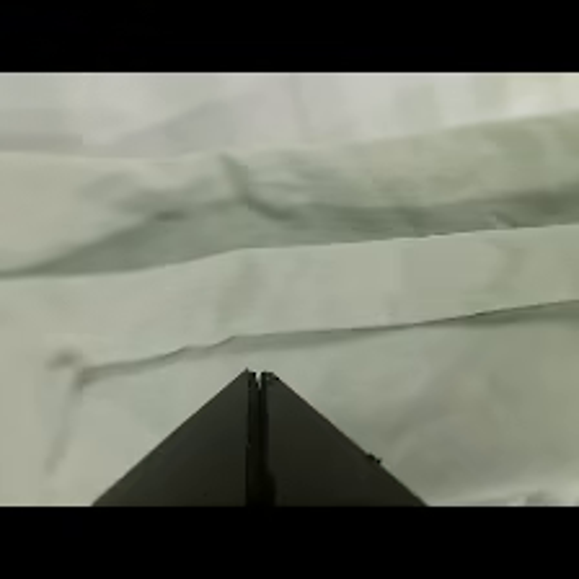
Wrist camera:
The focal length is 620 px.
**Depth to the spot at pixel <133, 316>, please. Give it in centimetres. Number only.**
27.3

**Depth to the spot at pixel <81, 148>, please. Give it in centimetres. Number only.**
25.7

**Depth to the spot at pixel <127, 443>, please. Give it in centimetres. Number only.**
27.3

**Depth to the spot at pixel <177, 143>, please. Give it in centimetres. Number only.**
28.2

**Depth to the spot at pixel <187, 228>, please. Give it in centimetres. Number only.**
29.0

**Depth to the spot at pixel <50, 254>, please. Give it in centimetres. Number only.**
25.2

